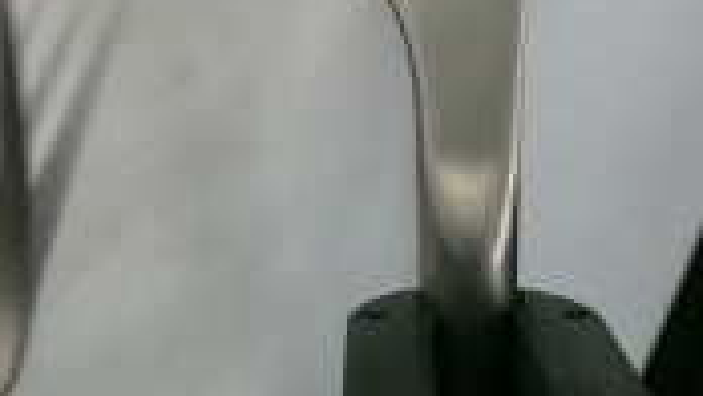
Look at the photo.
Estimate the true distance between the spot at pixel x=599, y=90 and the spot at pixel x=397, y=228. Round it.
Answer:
Roughly 4 cm.
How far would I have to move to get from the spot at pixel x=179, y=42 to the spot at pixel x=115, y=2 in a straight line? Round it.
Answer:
Roughly 1 cm.
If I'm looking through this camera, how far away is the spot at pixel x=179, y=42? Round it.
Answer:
Roughly 13 cm.
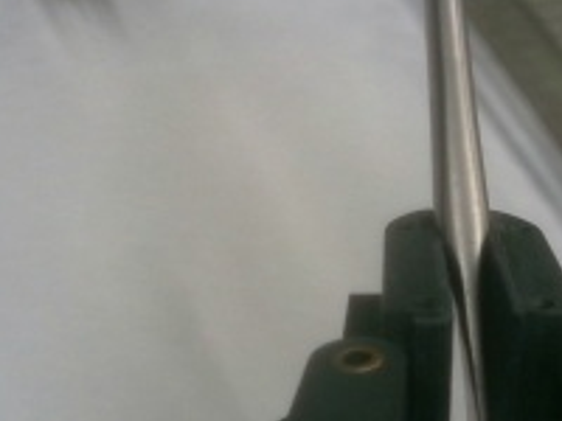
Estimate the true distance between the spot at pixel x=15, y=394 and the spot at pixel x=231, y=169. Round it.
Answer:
Roughly 9 cm.
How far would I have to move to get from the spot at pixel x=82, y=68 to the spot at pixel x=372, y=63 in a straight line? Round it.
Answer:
Roughly 11 cm.
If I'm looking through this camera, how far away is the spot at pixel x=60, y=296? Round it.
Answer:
Roughly 17 cm.
